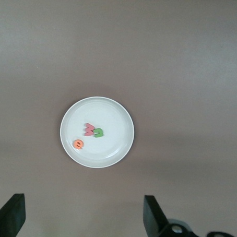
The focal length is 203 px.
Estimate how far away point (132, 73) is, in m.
0.531
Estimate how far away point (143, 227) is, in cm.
63.6
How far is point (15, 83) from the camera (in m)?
0.537
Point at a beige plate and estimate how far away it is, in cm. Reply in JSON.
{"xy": [111, 115], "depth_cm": 54.8}
